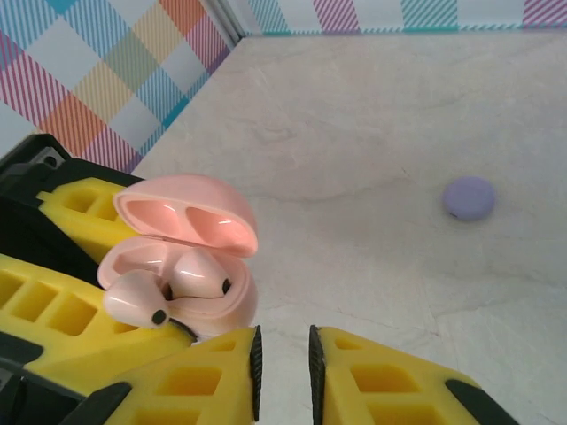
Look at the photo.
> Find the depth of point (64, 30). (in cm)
approx. 60.4 centimetres
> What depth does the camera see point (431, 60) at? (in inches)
approx. 20.3 inches
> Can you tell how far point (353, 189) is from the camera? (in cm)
approx. 45.4 centimetres
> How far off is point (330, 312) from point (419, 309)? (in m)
approx. 0.093 metres
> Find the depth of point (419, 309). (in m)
approx. 0.344 metres
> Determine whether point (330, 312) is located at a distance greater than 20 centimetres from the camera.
yes
